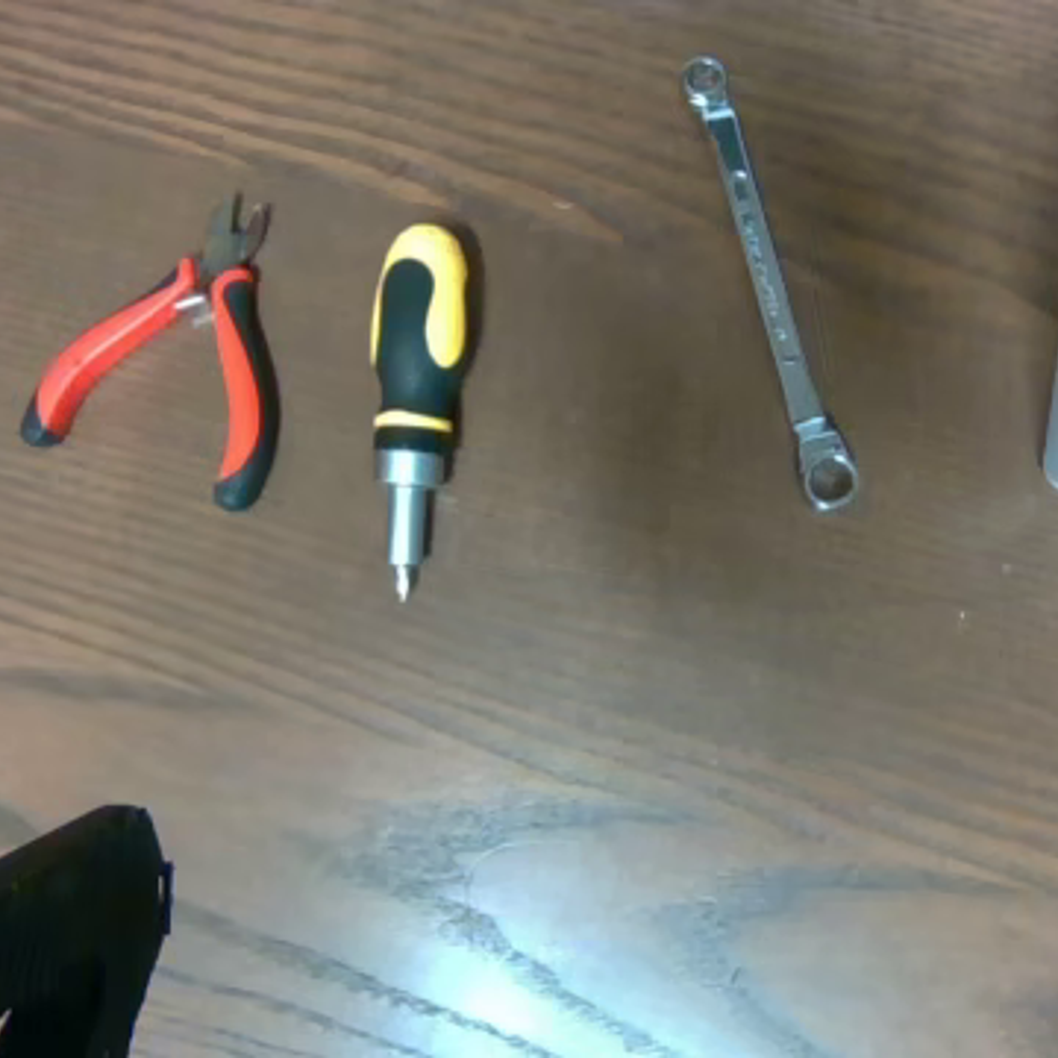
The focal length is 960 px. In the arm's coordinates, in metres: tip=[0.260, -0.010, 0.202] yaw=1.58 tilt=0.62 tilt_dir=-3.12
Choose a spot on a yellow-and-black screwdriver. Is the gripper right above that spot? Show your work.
Yellow-and-black screwdriver: at (418, 342)
Going straight down, the gripper lands at: (630, 746)
Gap right in the picture ≈ -0.067 m
Gap up in the picture ≈ 0.126 m
Picture right, in the arm's axes = (cos(yaw), sin(yaw)) = (cos(1.58), sin(1.58)) = (-0.009, 1.000)
Picture up, in the arm's axes = (-sin(yaw), cos(yaw)) = (-1.000, -0.009)
Move = gap right * picture right + gap up * picture up = -0.067 * (-0.009, 1.000) + 0.126 * (-1.000, -0.009) = (-0.125, -0.068) m
Target = tip + move = (0.260, -0.010) + (-0.125, -0.068) = (0.135, -0.078) m
Length of the move = sqrt((-0.125)^2 + (-0.068)^2) = 0.142 m
Lined up (within 0.02 m)? 0.142 >= 0.02, so no
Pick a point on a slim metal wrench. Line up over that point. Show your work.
Slim metal wrench: at (830, 471)
Going straight down, the gripper lands at: (630, 746)
Gap right in the picture ≈ 0.066 m
Gap up in the picture ≈ 0.089 m
Picture right, in the arm's axes = (cos(yaw), sin(yaw)) = (cos(1.58), sin(1.58)) = (-0.009, 1.000)
Picture up, in the arm's axes = (-sin(yaw), cos(yaw)) = (-1.000, -0.009)
Move = gap right * picture right + gap up * picture up = 0.066 * (-0.009, 1.000) + 0.089 * (-1.000, -0.009) = (-0.090, 0.065) m
Target = tip + move = (0.260, -0.010) + (-0.090, 0.065) = (0.170, 0.055) m
Length of the move = sqrt((-0.090)^2 + 0.065^2) = 0.111 m
Lined up before moving (within 0.02 m)? 0.111 >= 0.02, so no
